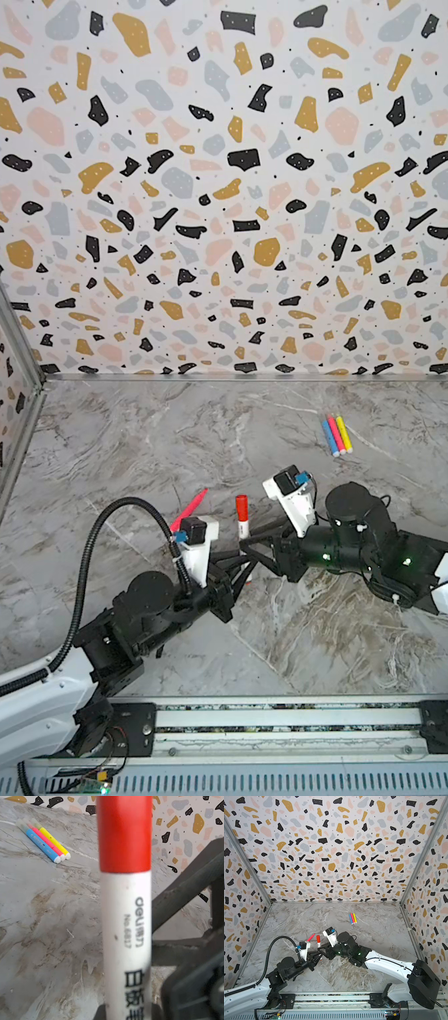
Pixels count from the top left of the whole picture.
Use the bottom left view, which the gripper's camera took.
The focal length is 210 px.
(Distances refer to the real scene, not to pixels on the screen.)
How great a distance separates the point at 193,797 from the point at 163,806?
0.12m

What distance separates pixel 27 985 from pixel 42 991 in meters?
0.02

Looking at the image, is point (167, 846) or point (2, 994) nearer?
point (2, 994)

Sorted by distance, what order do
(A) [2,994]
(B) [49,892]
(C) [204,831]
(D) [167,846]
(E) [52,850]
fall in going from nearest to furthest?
(A) [2,994]
(B) [49,892]
(E) [52,850]
(C) [204,831]
(D) [167,846]

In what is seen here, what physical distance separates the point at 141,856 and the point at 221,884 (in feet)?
0.23

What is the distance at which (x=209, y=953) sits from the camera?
59 mm

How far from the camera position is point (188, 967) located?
2.34 inches

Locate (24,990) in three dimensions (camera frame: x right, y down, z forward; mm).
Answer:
(-96, 86, 253)

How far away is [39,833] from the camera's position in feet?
1.55

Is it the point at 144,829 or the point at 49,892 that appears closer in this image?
the point at 144,829

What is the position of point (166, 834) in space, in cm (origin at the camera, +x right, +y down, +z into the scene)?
(21.0, -26.1, 78.3)

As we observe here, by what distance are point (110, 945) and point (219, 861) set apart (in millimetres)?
72

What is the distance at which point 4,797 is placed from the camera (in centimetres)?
57.4

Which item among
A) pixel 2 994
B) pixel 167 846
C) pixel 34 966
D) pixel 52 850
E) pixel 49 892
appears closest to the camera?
pixel 2 994

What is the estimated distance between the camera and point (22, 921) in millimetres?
314

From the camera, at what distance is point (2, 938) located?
0.28 m

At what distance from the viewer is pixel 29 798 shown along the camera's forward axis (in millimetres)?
615

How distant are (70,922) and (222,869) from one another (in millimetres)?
281

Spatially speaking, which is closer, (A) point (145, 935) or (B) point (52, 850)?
(A) point (145, 935)

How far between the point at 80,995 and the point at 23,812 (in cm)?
44.6

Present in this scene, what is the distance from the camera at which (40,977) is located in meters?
0.27

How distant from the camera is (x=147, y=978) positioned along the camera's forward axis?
0.215 ft

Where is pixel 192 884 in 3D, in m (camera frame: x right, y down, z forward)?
(0.038, -0.010, 0.096)
